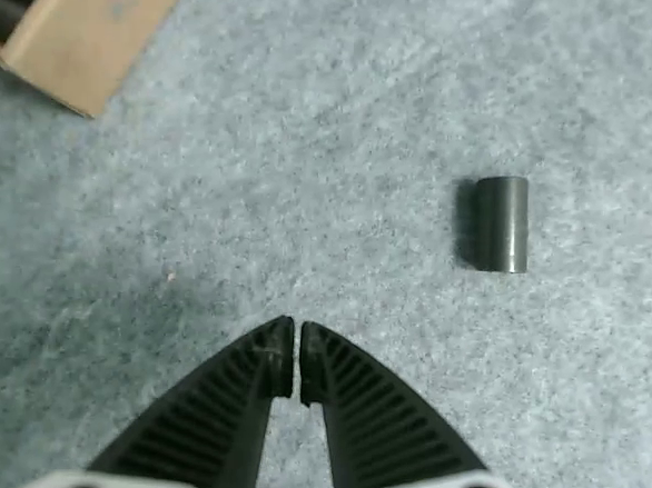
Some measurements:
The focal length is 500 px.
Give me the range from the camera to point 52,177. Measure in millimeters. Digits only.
200
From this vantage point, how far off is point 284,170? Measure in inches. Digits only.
7.7
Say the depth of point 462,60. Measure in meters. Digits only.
0.192
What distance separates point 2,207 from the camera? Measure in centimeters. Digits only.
20.0
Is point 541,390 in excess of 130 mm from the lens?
Yes
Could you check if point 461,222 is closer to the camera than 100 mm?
No
